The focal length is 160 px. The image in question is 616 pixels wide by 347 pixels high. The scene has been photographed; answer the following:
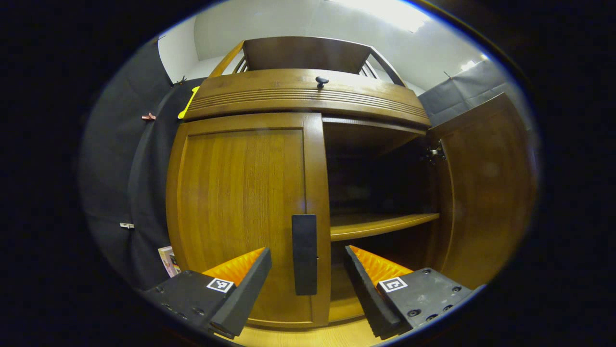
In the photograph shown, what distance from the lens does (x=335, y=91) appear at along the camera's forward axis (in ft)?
0.82

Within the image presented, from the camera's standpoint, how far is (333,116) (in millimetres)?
249

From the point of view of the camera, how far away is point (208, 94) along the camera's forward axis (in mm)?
226

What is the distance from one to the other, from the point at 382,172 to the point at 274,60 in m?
0.74

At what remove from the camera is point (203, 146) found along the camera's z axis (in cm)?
20.1

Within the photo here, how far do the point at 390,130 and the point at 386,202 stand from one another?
0.32 meters

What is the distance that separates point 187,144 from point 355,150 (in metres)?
0.43

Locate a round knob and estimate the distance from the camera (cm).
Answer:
(321,81), 23.7 cm

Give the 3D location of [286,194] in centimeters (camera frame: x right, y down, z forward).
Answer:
(-2.6, 2.9, 20.1)

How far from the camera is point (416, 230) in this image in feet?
1.05

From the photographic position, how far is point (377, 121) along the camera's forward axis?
259mm

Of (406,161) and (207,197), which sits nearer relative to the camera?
(207,197)

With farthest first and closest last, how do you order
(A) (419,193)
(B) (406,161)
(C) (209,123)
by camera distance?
1. (B) (406,161)
2. (A) (419,193)
3. (C) (209,123)

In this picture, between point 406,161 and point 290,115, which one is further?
point 406,161

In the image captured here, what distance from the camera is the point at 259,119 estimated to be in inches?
8.60

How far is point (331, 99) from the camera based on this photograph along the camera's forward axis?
0.24m

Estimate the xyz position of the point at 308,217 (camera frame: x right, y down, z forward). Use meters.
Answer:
(0.003, 0.053, 0.165)

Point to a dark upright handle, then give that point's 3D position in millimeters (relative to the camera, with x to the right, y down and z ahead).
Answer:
(305,253), at (-1, 103, 157)

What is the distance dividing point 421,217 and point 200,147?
0.47 meters
